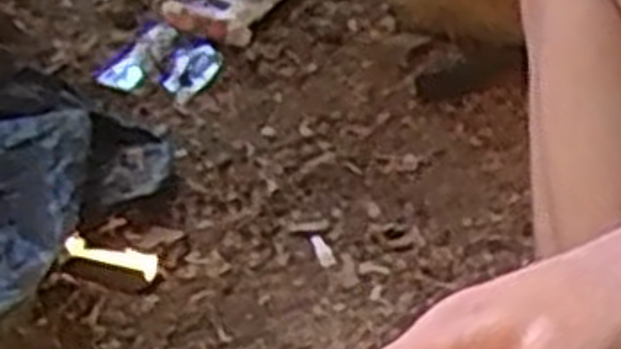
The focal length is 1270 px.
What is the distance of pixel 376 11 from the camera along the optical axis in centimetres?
97.6

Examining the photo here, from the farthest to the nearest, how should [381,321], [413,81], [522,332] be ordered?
1. [413,81]
2. [381,321]
3. [522,332]

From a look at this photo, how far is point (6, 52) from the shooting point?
0.920 metres

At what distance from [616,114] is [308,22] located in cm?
54.1

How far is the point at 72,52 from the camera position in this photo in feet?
3.134

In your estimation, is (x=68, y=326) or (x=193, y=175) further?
(x=193, y=175)

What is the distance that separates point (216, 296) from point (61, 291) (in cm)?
9.4

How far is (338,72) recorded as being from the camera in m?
0.916

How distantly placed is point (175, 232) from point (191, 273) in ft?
0.111

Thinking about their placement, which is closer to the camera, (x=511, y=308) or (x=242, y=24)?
(x=511, y=308)

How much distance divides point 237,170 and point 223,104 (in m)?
0.075

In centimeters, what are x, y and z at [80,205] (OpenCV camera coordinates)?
(-13.7, 1.9, 75.8)

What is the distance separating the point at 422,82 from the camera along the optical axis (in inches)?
35.00

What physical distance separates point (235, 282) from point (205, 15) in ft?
0.888

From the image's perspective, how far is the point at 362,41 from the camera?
946 millimetres

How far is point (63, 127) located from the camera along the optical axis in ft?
2.612

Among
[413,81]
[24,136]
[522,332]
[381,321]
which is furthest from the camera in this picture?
[413,81]

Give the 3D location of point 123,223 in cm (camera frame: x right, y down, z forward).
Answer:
(-11.4, 3.0, 77.4)

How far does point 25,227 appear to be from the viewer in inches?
29.66

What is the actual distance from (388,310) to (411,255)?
0.051 metres

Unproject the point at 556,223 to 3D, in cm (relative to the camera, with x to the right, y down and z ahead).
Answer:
(9.0, 1.8, 46.7)

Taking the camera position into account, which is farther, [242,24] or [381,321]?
[242,24]

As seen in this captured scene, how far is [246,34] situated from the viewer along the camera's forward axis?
94.7cm
